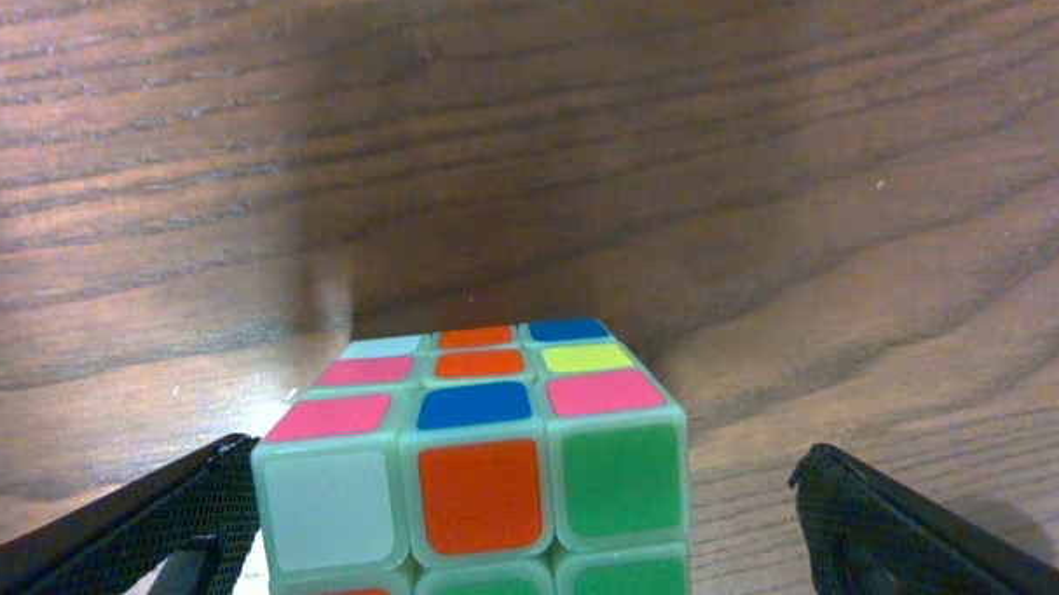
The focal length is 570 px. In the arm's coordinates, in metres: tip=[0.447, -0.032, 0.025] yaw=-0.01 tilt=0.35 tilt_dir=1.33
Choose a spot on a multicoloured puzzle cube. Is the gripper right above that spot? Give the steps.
Multicoloured puzzle cube: at (470, 466)
Going straight down, the gripper lands at: (524, 486)
Offset right in the image ≈ -0.009 m
Offset up in the image ≈ 0.013 m
Image right, in the arm's axes = (cos(yaw), sin(yaw)) = (cos(-0.01), sin(-0.01)) = (1.000, -0.010)
Image up, in the arm's axes = (-sin(yaw), cos(yaw)) = (0.010, 1.000)
Move = offset right · image right + offset up · image up = -0.009 · (1.000, -0.010) + 0.013 · (0.010, 1.000) = (-0.009, 0.013) m
Goal = tip + move = (0.447, -0.032) + (-0.009, 0.013) = (0.438, -0.019) m
Length of the move = √((-0.009)² + 0.013²) = 0.016 m
Lined up (within 0.02 m)? 0.016 < 0.02, so yes
